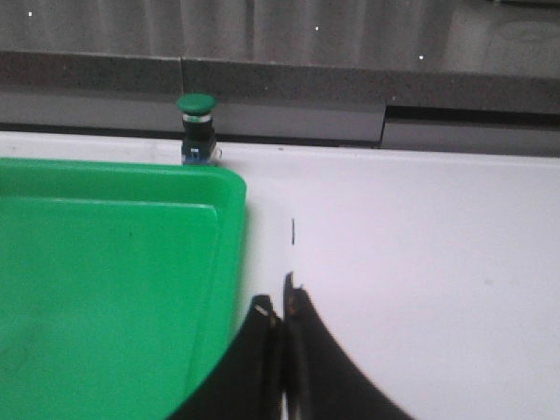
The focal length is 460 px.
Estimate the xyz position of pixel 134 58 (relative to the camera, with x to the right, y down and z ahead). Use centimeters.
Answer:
(-15.1, -15.8, 48.1)

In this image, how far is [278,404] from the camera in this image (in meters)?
0.09

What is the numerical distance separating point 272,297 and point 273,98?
252 mm

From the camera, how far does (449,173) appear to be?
19.80 inches

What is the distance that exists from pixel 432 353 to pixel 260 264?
0.14 metres

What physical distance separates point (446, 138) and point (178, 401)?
0.42 metres

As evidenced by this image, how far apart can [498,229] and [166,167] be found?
0.30 m

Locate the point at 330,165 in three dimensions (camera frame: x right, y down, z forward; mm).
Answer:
(55, -48, 505)

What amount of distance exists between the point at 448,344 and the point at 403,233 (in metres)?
0.12

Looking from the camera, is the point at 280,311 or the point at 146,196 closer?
the point at 280,311

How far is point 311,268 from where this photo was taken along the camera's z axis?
0.36m

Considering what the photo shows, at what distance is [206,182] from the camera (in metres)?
0.42

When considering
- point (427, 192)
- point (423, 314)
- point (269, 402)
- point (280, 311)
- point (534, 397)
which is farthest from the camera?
point (427, 192)

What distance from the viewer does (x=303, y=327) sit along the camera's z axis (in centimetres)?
9.3

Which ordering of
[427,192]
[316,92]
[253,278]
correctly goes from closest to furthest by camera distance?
[253,278], [427,192], [316,92]

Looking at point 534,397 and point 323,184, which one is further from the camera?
point 323,184

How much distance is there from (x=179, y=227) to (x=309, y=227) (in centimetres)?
11.2

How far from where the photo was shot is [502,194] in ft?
1.54

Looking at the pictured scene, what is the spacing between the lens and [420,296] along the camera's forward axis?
1.130 ft

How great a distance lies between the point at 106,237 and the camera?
379mm

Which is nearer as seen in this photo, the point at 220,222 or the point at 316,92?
the point at 220,222

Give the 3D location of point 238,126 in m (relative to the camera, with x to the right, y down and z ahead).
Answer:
(-0.048, -0.098, 0.539)

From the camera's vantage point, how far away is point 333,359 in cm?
8.3
